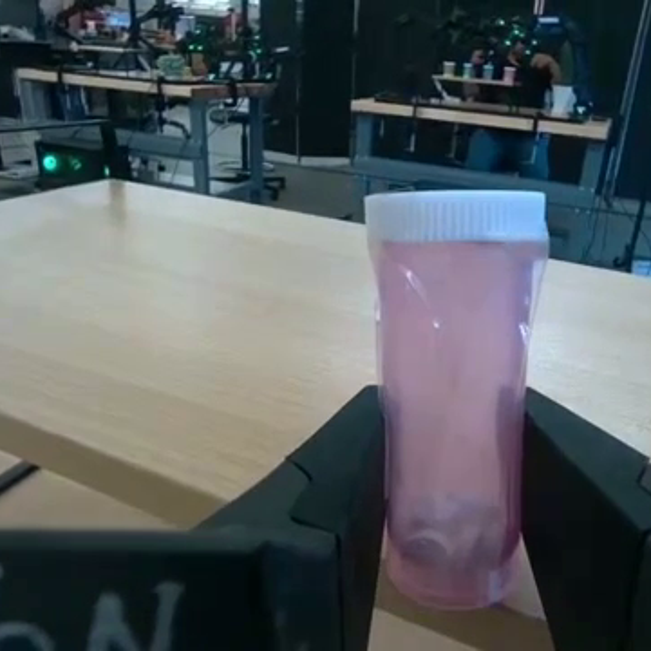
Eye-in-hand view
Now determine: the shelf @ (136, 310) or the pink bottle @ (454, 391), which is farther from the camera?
The shelf, by depth.
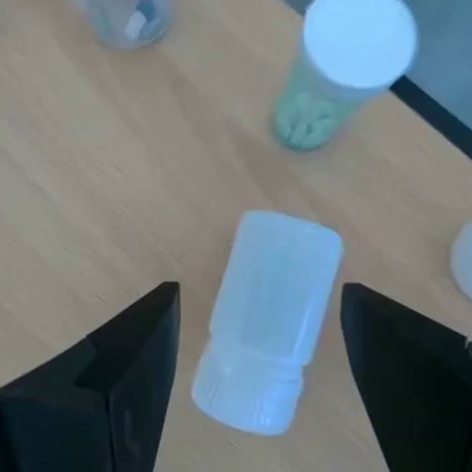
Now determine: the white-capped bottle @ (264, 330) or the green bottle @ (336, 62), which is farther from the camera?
The white-capped bottle, by depth.
